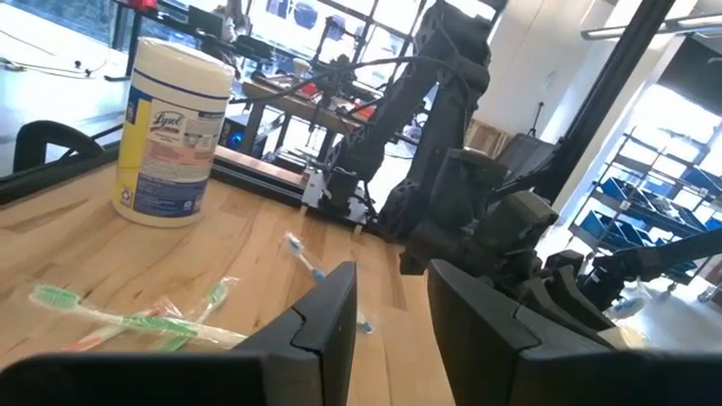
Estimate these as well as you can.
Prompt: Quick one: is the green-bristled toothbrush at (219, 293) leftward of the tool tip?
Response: Yes

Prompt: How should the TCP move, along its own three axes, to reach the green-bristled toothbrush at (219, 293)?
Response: Left by 16.7 cm, down by 16.8 cm, forward by 24.1 cm

